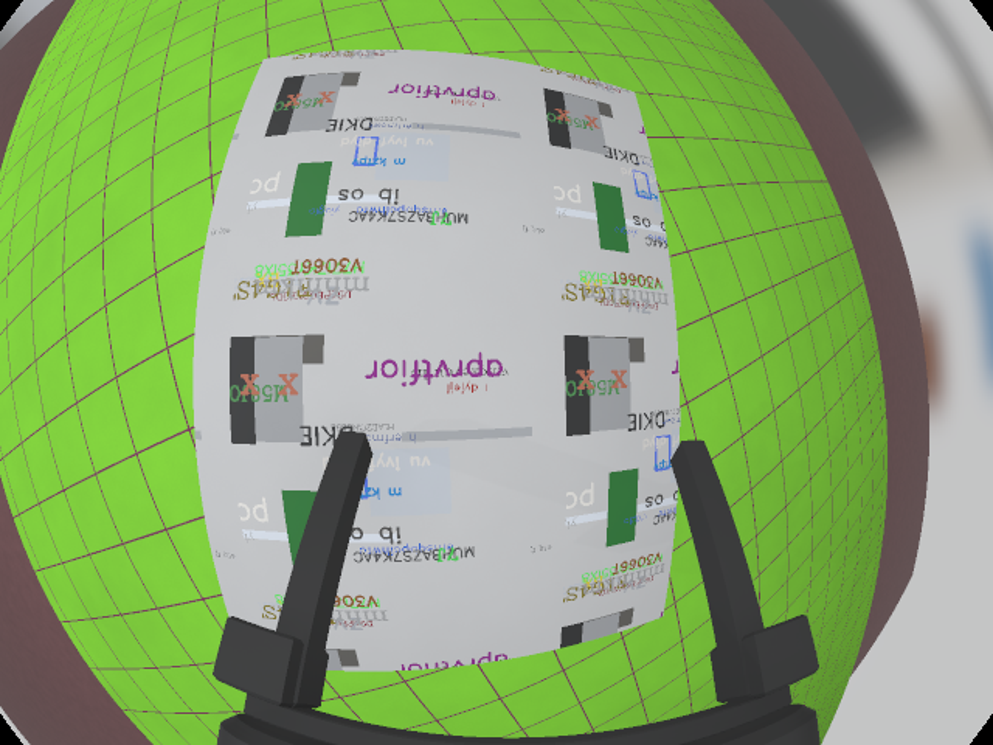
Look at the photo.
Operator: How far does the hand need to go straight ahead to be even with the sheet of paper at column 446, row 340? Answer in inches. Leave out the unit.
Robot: 1.5
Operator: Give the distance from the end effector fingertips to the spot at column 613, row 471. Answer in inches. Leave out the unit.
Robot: 2.2
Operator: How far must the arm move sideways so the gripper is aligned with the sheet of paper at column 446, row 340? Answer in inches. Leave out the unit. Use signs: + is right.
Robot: -1.2
